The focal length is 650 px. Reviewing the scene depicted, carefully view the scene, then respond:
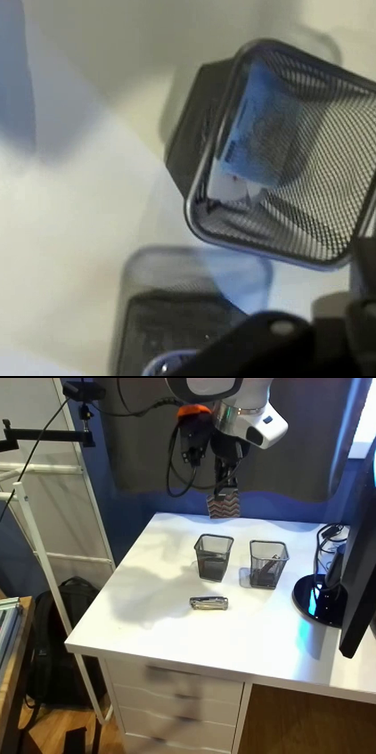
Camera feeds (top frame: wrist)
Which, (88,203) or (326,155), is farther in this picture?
(88,203)

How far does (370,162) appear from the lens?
322 mm

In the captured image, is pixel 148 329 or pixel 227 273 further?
pixel 227 273

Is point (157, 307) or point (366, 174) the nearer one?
point (366, 174)

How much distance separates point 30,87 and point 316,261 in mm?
183

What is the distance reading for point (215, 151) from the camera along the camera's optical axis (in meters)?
0.303

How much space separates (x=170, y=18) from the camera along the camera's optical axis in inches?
15.25

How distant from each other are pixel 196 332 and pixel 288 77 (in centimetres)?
16.4

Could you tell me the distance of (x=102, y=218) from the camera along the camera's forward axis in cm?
40.7

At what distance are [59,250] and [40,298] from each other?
31 mm

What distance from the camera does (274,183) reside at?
1.040 ft

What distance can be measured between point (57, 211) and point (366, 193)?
0.597ft

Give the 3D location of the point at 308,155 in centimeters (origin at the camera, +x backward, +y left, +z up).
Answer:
(-31.3, -5.9, 1.6)

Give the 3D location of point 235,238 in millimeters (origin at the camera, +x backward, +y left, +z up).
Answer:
(-316, -23, -24)

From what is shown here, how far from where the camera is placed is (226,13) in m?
0.395

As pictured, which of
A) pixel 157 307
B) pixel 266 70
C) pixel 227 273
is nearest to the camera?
pixel 266 70

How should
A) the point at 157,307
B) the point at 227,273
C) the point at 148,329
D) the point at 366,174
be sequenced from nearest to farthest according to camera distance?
1. the point at 366,174
2. the point at 148,329
3. the point at 157,307
4. the point at 227,273

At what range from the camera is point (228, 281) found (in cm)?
44.2

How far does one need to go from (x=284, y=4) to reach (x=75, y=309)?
0.751 ft

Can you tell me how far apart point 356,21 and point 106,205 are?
198 millimetres

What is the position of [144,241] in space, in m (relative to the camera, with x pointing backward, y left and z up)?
(-0.418, 0.027, -0.034)

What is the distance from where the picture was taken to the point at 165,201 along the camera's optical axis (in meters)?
0.415

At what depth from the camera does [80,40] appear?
37.7 cm
